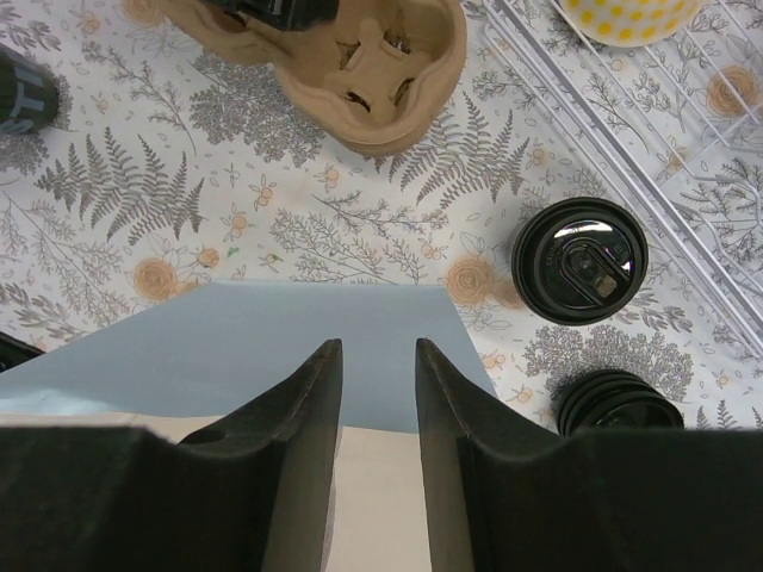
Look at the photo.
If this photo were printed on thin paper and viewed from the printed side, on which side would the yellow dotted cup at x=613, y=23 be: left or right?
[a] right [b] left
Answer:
[a] right
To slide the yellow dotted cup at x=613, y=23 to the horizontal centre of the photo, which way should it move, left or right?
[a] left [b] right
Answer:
[a] left
